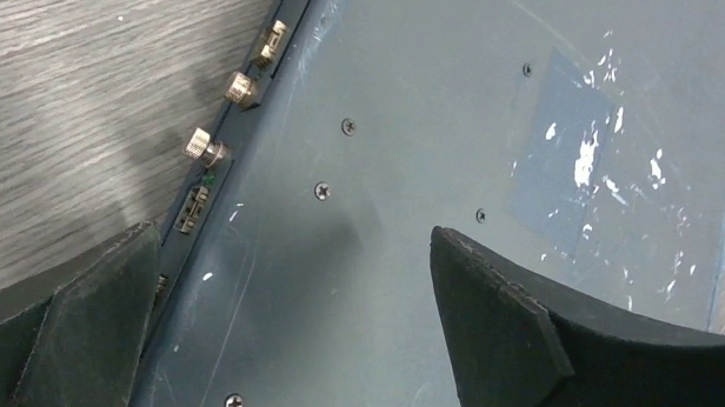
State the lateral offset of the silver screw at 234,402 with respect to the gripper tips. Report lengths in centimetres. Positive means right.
-1.7
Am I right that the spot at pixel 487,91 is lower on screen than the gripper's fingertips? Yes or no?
no
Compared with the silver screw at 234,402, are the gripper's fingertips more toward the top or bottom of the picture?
top
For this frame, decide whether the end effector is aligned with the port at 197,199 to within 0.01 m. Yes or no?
no
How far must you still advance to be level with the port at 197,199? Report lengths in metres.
0.014
